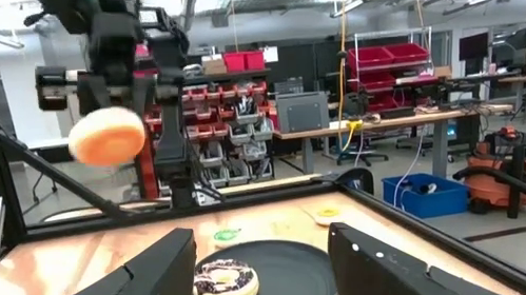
From the camera's view, to catch the chocolate-iced donut located at <225, 277> before it topples sideways into the orange donut located at <108, 135>, put the support on its left or right side?
A: left
B: right

A

Does the orange donut located at <108, 135> sit sideways between the chocolate-iced donut located at <225, 277> and the image's right edge?
A: yes
B: no

B

Rotate this image 180 degrees: would the chocolate-iced donut located at <225, 277> then appear higher than the orange donut located at <108, 135>?
A: no
B: yes

B

